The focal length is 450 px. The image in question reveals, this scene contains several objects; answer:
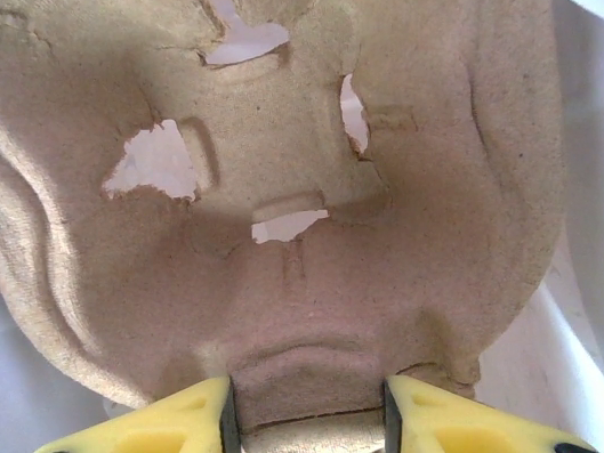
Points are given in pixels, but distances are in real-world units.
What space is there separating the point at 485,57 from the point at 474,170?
0.072ft

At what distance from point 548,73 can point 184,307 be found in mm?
91

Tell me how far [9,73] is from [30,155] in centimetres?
1.6

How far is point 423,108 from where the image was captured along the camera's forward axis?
0.10m

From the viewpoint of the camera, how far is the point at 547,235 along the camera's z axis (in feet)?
0.28

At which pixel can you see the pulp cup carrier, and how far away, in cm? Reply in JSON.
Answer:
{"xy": [276, 271], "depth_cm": 11.1}

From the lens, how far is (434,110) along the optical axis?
94 mm

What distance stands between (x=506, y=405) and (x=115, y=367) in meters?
0.29

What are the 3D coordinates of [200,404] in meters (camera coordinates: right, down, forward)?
(-0.018, 0.032, 0.079)

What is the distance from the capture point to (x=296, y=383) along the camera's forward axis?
89 mm

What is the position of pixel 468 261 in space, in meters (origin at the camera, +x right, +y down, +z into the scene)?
(0.036, 0.008, 0.096)

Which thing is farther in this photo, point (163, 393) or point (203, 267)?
point (203, 267)

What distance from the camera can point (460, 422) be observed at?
70 mm

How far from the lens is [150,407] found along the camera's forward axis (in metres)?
0.08

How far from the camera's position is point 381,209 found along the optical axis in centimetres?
11.7

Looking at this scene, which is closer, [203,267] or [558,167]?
[558,167]

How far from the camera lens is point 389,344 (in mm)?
94
